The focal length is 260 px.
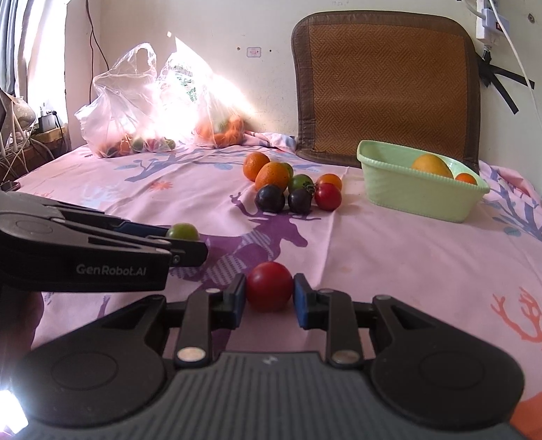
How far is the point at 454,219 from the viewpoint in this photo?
254 mm

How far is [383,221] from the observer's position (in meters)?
0.25

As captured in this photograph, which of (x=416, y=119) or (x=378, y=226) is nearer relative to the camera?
(x=378, y=226)

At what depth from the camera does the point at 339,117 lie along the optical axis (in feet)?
1.60

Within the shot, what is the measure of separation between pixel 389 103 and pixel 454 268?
37.4cm

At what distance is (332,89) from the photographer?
1.537 ft

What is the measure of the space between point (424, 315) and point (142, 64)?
23.27 inches

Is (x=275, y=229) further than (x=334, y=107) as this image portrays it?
No

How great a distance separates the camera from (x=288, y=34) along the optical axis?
1.481 feet

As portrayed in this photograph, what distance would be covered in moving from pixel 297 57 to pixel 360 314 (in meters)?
0.53

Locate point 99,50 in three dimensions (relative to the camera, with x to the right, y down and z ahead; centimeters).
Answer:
(-56.4, -56.1, 58.5)

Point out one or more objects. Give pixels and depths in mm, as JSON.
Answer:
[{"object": "red tomato", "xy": [270, 286], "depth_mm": 129}, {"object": "brown woven cushion", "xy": [383, 84], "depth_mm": 425}]

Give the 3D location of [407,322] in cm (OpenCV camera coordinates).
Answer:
(4.5, 3.4, 7.3)

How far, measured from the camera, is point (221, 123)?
1.835 feet

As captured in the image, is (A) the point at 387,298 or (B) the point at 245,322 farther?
(B) the point at 245,322

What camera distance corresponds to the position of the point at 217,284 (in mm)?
172

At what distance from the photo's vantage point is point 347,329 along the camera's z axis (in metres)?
0.07

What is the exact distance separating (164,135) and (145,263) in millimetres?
475
